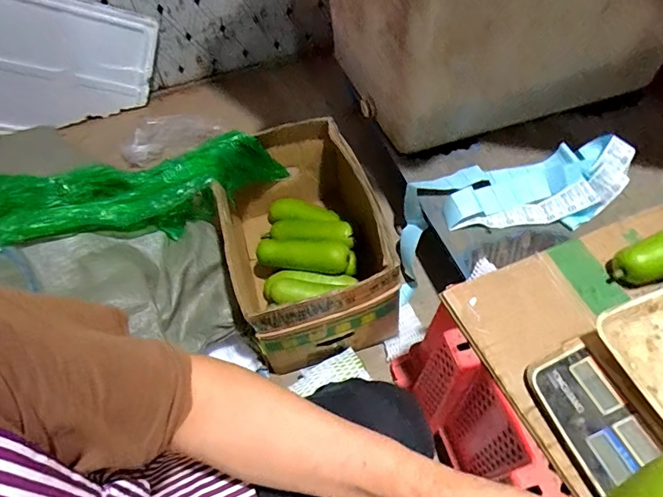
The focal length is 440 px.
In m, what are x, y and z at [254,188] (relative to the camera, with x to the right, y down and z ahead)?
(-0.183, -0.142, 1.029)

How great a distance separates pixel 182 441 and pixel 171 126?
102.6 centimetres

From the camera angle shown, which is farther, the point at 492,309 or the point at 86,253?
the point at 86,253

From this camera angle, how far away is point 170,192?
2.621 ft

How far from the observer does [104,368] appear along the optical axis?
31.5 cm

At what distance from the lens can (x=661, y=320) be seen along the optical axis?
0.500 meters

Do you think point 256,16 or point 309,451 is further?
point 256,16

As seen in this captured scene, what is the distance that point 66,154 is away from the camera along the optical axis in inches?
44.76

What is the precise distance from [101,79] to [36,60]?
6.25 inches

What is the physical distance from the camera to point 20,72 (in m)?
1.171

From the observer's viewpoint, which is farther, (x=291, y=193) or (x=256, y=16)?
(x=256, y=16)

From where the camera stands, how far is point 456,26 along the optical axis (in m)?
0.781

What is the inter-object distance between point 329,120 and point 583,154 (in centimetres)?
52.4

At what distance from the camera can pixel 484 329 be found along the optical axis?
58.6cm

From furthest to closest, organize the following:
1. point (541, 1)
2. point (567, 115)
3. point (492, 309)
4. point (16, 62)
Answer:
point (16, 62) → point (567, 115) → point (541, 1) → point (492, 309)

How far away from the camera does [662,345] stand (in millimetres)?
486

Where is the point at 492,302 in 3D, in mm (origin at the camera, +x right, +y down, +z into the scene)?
(221, 75, 612)

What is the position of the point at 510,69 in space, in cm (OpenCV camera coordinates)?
(34.4, -34.6, 85.8)

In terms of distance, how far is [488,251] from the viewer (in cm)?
87.1

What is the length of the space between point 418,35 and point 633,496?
774mm

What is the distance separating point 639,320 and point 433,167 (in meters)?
0.559

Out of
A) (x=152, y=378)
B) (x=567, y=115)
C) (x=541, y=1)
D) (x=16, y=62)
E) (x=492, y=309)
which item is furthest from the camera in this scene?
(x=16, y=62)

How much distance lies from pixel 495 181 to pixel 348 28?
1.645 feet
